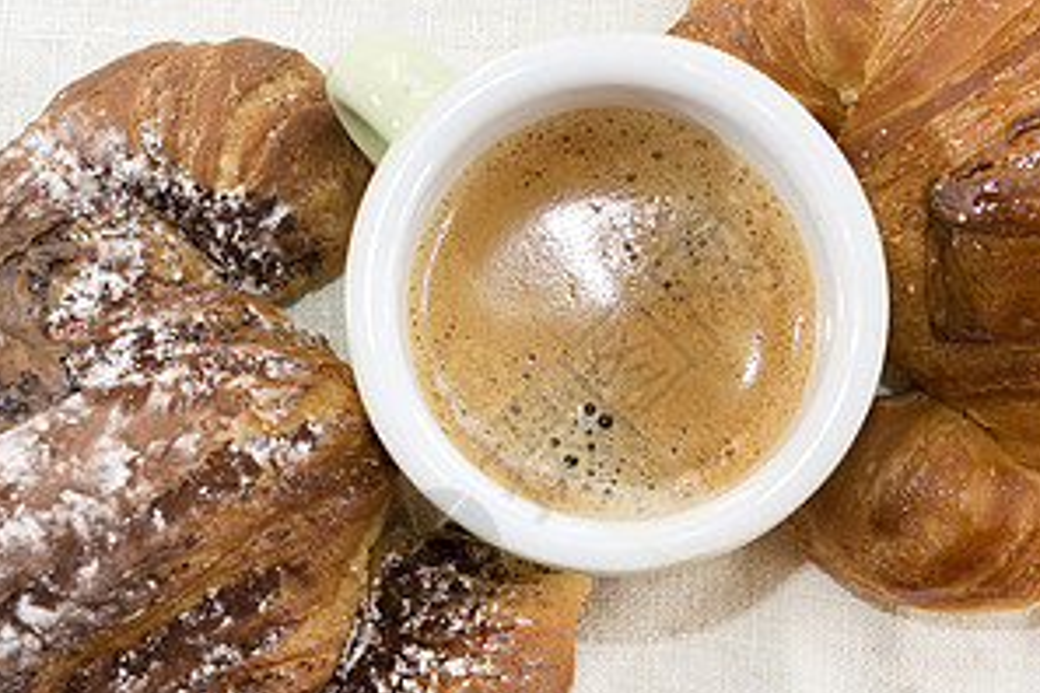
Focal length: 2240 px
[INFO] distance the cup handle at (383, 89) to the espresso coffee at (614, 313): 4.8 cm
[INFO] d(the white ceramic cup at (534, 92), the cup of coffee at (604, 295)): 3.3 cm
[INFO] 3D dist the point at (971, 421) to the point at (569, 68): 8.7 cm
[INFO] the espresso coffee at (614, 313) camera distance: 33.5 cm
